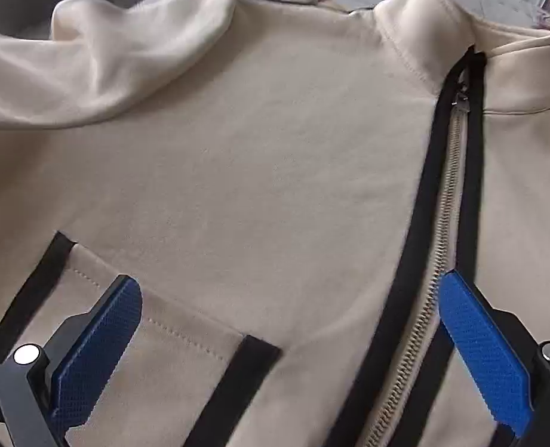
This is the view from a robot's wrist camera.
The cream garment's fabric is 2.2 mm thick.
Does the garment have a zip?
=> Yes, a zip runs down the front of the garment.
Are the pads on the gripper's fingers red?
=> No, they are blue.
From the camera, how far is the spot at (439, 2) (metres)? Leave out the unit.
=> 0.212
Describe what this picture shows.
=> A cream garment with black trim, a metal zip and a pocket is laid out beneath a gripper with two blue-padded fingers.
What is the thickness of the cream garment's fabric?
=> 2.2 mm
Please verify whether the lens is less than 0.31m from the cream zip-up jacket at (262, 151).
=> yes
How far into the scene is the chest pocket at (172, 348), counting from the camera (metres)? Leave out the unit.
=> 0.150
